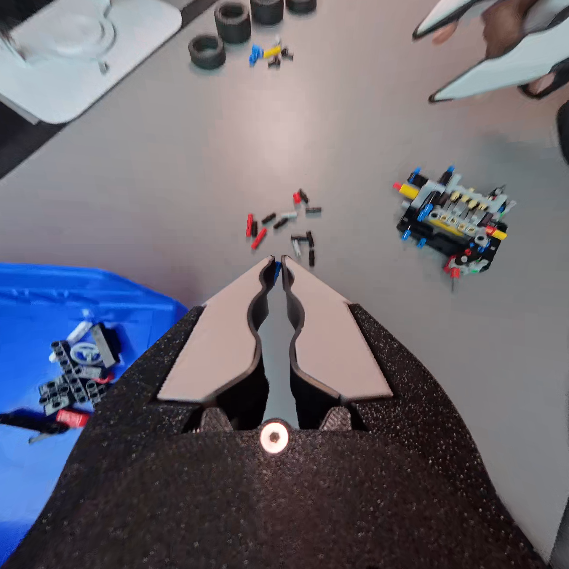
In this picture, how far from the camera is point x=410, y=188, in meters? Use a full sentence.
Along the camera's viewing axis, point x=410, y=188 is 0.226 meters out.

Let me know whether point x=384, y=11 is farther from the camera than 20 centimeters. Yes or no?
yes

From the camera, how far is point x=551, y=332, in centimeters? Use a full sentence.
The z-distance from the camera to point x=551, y=332 is 21.3 centimeters.

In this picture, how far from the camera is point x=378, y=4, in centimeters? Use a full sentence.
In this image, the depth of point x=378, y=4 is roughly 32.9 centimeters.

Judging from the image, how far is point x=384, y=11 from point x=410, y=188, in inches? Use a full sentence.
The direct distance between point x=384, y=11 and point x=410, y=188 works out to 11.8 inches.

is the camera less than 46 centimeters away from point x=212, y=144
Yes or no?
yes

